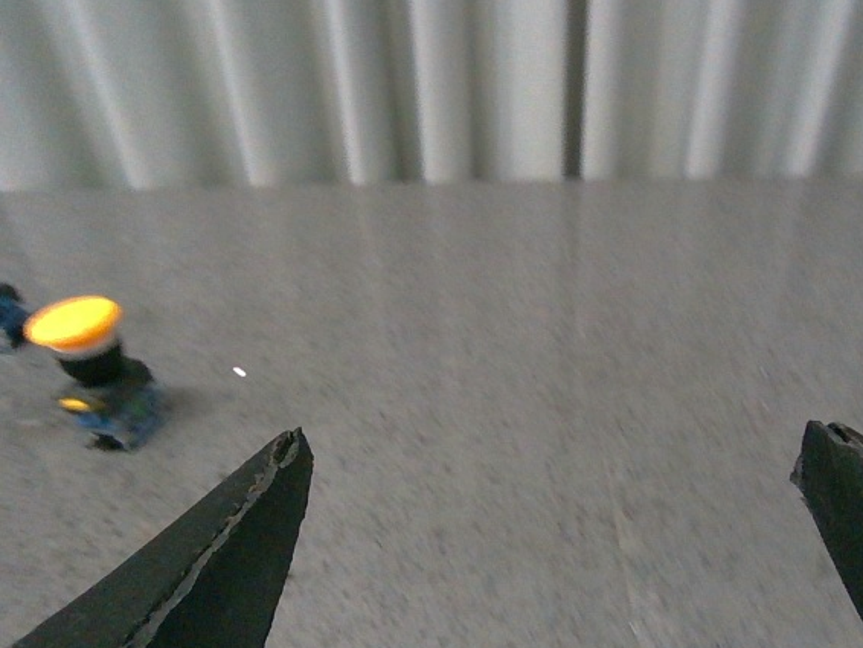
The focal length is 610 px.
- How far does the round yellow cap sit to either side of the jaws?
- 20.9 cm to the left
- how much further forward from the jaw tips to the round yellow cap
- approximately 17.1 cm
